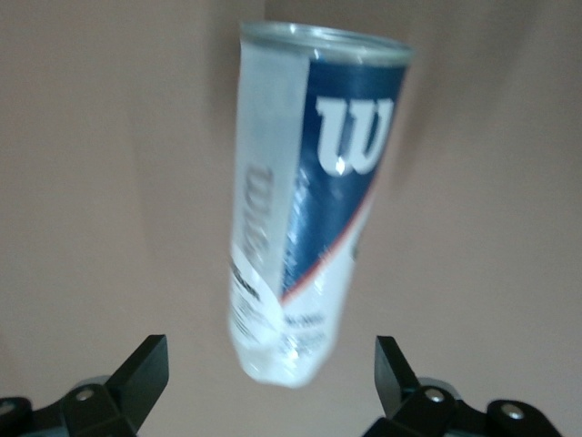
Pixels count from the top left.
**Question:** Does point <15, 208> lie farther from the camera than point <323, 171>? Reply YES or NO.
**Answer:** YES.

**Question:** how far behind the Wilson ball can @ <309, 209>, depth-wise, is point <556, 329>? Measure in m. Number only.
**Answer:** 0.113

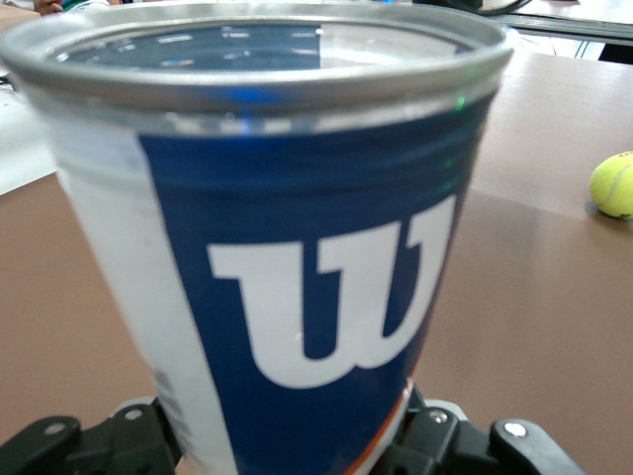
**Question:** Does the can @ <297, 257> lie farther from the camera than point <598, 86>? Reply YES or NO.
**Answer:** NO.

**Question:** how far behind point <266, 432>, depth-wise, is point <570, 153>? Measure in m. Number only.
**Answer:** 0.433

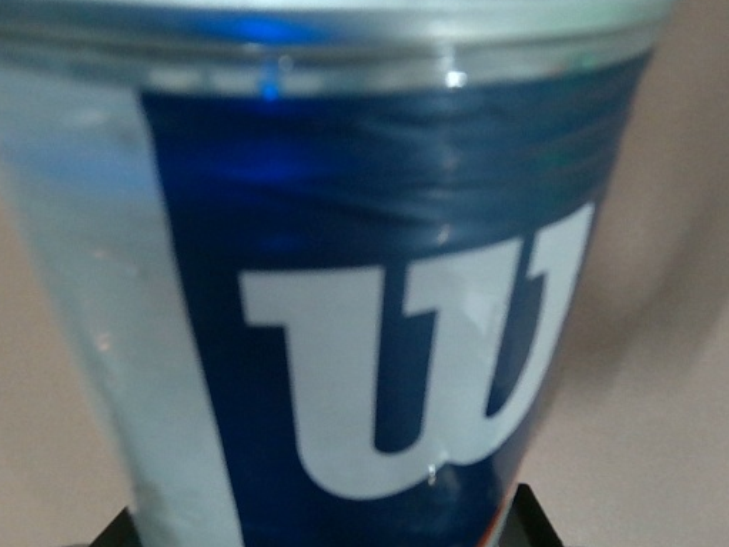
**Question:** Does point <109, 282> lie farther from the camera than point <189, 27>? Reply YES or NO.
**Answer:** YES.

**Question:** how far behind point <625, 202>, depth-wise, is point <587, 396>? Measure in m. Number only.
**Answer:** 0.028

